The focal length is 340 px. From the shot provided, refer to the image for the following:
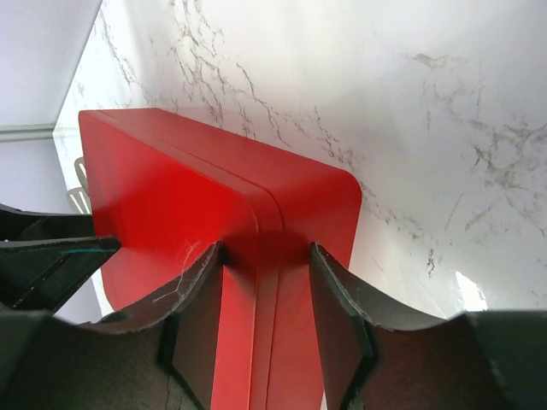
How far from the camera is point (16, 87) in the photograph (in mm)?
564

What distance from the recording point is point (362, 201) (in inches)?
6.57

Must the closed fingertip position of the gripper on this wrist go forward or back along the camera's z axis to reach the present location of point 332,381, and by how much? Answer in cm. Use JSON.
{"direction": "back", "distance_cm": 5.7}

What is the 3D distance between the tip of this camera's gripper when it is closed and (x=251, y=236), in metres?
0.02

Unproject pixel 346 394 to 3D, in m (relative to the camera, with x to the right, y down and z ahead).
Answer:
(0.017, 0.042, 0.074)

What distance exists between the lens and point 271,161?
0.17 m

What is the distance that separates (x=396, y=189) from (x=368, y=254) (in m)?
0.04

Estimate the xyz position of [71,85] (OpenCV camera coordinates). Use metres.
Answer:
(-0.326, -0.195, 0.537)

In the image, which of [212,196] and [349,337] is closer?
[349,337]

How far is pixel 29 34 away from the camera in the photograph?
43.5 cm

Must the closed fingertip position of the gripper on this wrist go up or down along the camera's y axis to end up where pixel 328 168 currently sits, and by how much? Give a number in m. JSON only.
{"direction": "up", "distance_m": 0.040}

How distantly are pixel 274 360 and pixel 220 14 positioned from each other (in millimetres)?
212

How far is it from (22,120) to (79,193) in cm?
31.4

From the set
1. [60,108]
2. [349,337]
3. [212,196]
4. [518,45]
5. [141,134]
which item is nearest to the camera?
[349,337]

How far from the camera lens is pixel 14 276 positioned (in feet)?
0.78

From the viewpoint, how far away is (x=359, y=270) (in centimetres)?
17.7

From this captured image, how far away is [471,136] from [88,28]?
49.0 cm

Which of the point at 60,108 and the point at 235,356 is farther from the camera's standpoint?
the point at 60,108

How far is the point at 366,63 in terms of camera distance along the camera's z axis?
0.15 meters

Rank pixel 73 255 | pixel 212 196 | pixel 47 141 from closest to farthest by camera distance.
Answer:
pixel 212 196
pixel 73 255
pixel 47 141

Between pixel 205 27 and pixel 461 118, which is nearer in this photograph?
pixel 461 118

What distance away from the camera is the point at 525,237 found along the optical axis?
118 mm

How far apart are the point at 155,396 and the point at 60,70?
2.068 ft

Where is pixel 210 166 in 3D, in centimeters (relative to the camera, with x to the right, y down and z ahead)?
(-2.9, -1.9, 15.7)

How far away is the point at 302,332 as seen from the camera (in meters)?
0.17

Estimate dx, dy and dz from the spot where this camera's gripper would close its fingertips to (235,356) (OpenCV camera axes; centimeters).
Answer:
(-1.5, 4.9, 0.5)

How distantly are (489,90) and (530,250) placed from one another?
59 millimetres
